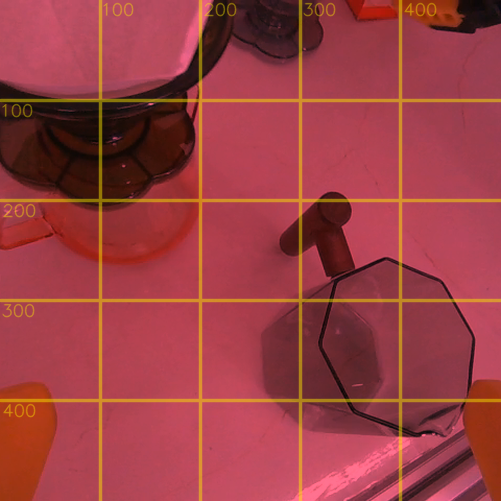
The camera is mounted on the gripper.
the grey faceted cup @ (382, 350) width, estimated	81 mm
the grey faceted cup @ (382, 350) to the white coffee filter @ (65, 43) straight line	262 mm
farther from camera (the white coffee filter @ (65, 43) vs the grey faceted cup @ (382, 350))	the grey faceted cup
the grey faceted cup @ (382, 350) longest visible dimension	126 mm
